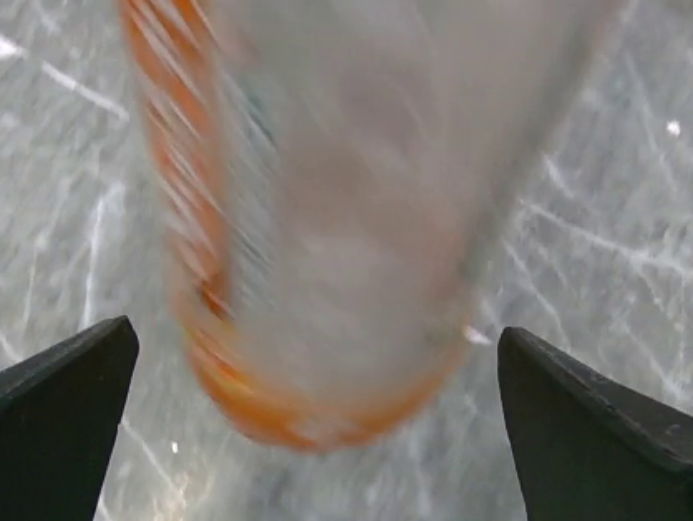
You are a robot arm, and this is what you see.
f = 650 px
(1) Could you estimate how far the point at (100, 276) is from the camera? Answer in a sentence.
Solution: The point at (100, 276) has a depth from the camera of 32.2 cm.
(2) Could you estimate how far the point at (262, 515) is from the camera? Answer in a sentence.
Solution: The point at (262, 515) has a depth from the camera of 29.1 cm.
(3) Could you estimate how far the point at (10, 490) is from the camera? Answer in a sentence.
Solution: The point at (10, 490) has a depth from the camera of 9.6 cm.
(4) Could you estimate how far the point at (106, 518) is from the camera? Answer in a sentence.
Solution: The point at (106, 518) has a depth from the camera of 28.5 cm.
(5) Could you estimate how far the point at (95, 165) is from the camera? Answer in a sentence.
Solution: The point at (95, 165) has a depth from the camera of 34.3 cm.
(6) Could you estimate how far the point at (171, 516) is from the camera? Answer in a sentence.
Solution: The point at (171, 516) has a depth from the camera of 28.8 cm.
